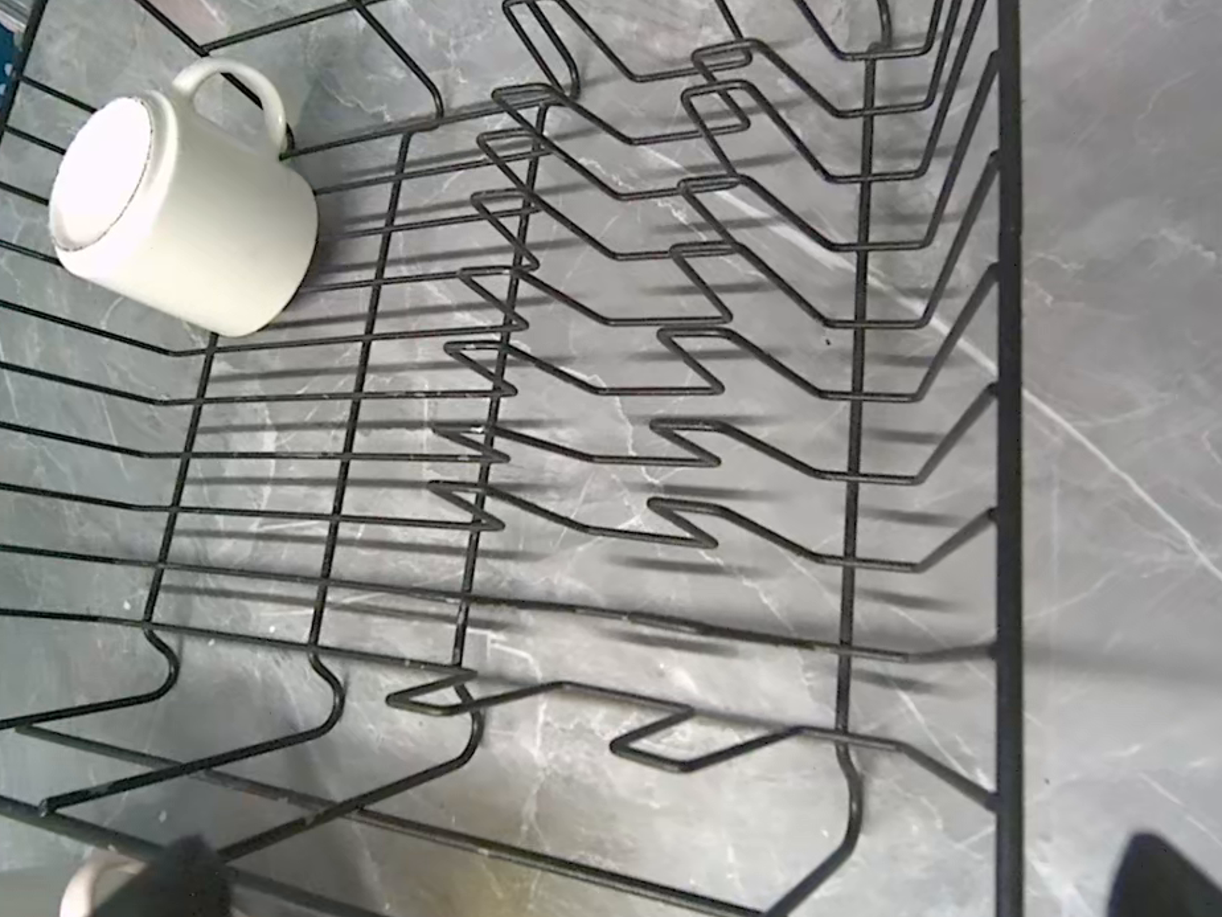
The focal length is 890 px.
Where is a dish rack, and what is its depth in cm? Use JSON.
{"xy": [507, 589], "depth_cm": 35.9}
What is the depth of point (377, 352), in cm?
42.8
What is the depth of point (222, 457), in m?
0.458
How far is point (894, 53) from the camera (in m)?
0.342
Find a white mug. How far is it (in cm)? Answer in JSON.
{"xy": [180, 209], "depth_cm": 37.4}
